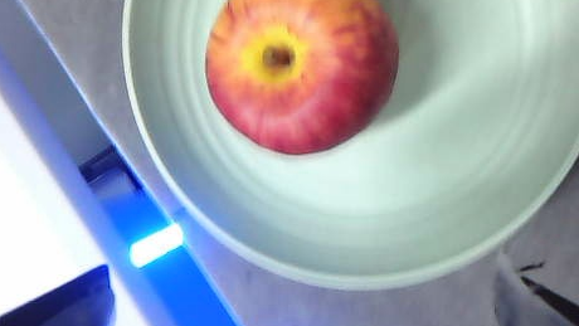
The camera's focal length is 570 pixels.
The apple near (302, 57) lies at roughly 20 cm from the camera.
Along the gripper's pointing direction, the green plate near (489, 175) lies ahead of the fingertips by 12 cm.
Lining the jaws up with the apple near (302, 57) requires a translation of 0 cm left and 4 cm up.
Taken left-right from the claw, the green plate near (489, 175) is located 8 cm right.
